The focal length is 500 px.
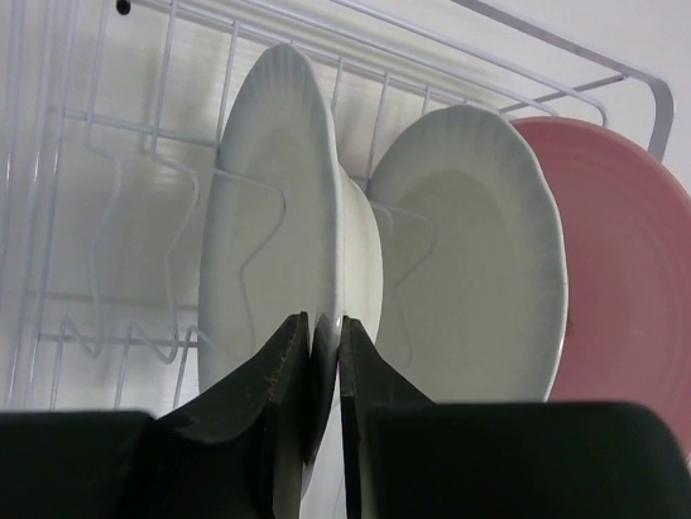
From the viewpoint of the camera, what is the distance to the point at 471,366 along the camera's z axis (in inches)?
7.78

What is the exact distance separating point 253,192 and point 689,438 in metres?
0.196

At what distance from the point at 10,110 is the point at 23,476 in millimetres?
259

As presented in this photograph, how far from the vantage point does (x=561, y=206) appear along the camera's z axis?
0.242 m

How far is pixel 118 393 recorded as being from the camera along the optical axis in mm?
279

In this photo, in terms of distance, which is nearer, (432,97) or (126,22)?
(126,22)

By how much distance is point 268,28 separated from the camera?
275 mm

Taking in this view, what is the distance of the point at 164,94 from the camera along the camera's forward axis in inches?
10.25

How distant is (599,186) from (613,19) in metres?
0.231

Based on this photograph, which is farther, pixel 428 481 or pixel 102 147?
pixel 102 147

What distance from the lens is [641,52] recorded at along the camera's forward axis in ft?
1.291

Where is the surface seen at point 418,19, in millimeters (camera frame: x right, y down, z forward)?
(46, -150, 309)

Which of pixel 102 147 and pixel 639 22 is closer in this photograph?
pixel 102 147

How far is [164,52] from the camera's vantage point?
25.2 centimetres

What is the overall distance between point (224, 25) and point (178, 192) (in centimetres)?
9.3

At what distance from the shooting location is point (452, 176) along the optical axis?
22.0 cm

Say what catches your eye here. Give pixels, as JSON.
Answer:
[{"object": "clear plate", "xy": [268, 215]}]

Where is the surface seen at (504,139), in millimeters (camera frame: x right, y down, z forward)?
(61, -46, 188)
